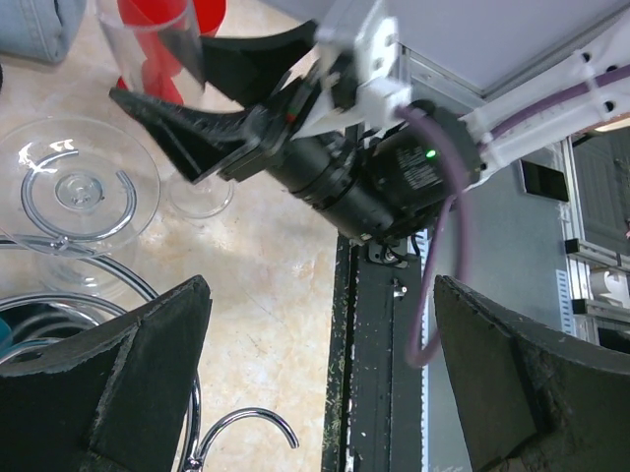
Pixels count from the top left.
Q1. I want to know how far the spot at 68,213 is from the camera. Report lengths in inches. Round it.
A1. 7 in or so.

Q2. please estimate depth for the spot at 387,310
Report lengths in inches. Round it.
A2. The spot at 387,310 sits about 21 in away.

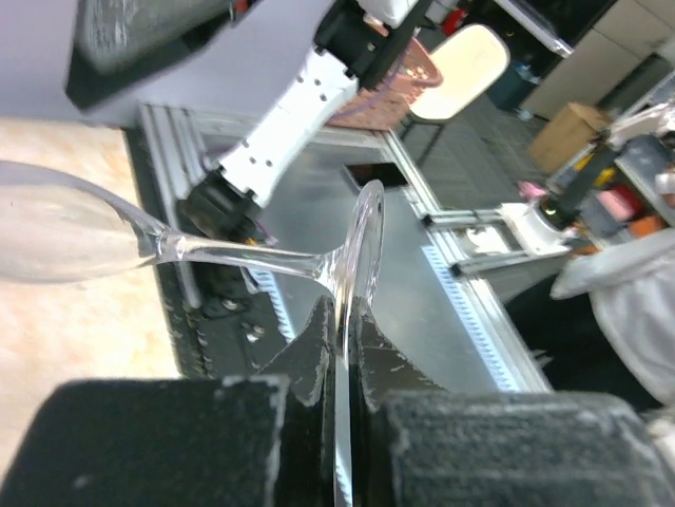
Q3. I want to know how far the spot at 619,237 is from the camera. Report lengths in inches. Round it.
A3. 128 in or so.

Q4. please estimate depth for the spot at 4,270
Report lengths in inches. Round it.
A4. The spot at 4,270 sits about 6 in away.

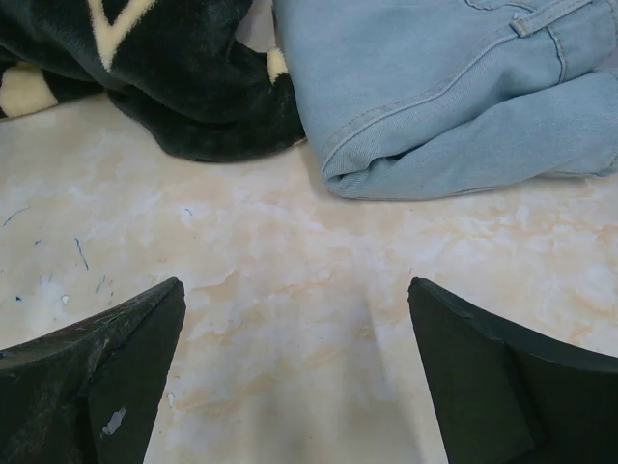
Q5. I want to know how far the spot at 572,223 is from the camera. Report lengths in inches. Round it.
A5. 9 in or so.

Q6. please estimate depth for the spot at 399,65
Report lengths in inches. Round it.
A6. The spot at 399,65 sits about 10 in away.

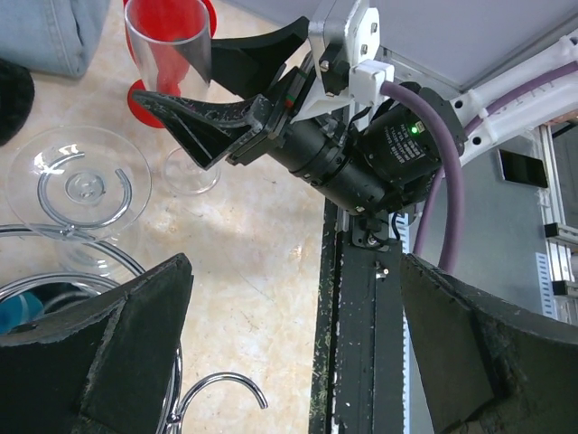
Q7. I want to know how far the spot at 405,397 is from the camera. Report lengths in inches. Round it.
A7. 20 in or so.

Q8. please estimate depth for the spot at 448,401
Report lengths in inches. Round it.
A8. The spot at 448,401 sits about 4 in away.

